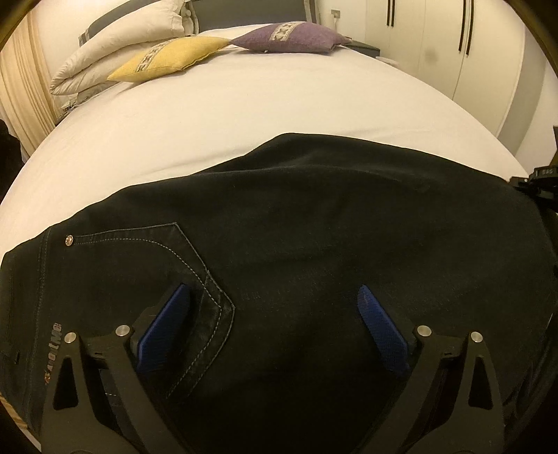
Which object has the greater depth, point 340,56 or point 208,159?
point 340,56
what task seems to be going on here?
handling or folding clothing on a bed
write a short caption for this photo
a gripper reaches over a dark piece of clothing spread out on a bed with pillows at the far end.
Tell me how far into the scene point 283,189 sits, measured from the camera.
14.4 centimetres
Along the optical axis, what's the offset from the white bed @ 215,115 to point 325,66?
17.2 centimetres
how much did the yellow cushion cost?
can't tell from the photo
